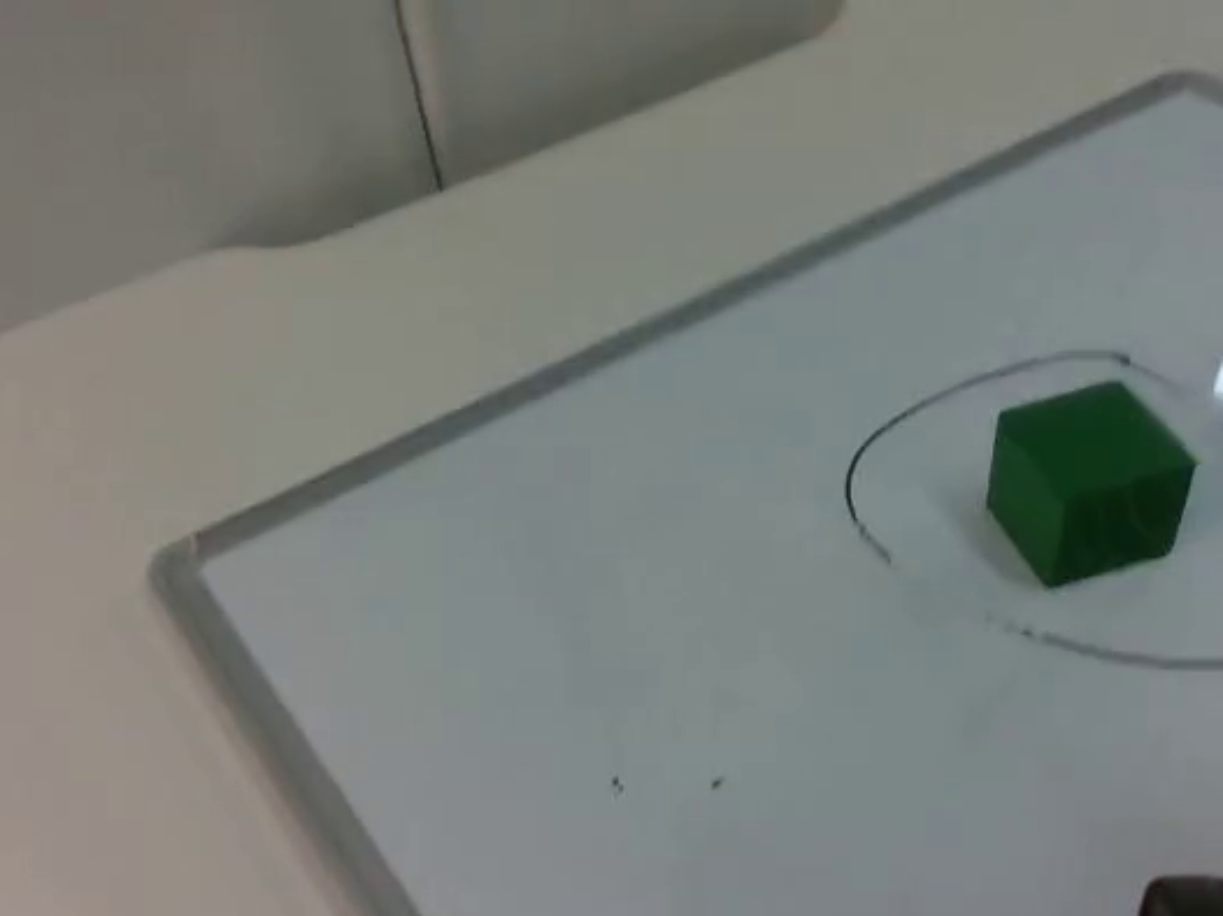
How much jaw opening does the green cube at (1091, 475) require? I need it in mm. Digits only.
71

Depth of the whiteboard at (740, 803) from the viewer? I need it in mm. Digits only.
459

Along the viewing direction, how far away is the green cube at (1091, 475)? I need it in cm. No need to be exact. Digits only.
48

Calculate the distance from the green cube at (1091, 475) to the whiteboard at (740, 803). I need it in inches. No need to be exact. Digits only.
6

